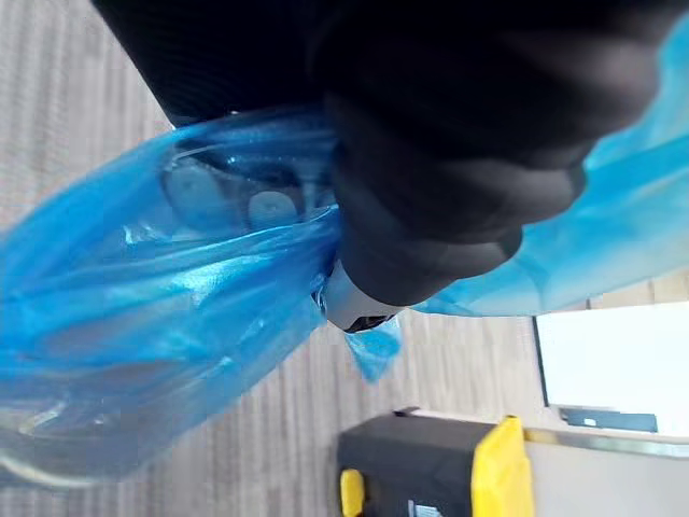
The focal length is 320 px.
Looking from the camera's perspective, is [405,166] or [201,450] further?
[201,450]

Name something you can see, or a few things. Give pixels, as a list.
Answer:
- blue film (163, 312)

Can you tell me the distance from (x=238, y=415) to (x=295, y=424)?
15.5 centimetres

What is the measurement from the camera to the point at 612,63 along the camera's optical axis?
4.1cm

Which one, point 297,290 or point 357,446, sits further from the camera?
point 357,446

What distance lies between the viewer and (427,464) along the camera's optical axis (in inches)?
32.15

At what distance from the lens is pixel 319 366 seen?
0.871m

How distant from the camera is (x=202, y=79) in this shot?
68 mm

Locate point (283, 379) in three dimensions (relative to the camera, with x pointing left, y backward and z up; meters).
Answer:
(0.171, -0.798, -0.271)

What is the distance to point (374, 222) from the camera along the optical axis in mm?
70

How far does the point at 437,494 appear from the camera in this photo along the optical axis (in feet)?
2.619

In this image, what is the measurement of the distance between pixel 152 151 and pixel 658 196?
0.144m

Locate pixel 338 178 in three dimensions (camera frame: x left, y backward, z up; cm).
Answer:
(0.3, -7.2, 2.0)

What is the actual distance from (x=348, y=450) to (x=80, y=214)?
37.29 inches

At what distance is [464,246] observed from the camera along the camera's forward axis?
2.61 inches

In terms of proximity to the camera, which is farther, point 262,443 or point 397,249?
point 262,443

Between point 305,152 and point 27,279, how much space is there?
0.374ft

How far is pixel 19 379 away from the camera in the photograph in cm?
14.7
